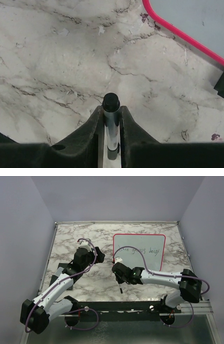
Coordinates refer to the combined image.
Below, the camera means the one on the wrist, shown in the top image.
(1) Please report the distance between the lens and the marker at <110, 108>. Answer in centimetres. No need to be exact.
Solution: ~12 centimetres.
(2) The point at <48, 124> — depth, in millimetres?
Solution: ~237 millimetres.
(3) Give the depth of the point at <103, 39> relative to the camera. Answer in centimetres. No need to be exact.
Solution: ~21 centimetres.
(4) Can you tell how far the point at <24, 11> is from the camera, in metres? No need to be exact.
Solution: ~0.21 metres.
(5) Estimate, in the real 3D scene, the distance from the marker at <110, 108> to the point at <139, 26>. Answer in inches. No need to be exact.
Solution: ~4 inches.
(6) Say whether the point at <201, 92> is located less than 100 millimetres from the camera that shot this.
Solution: No.
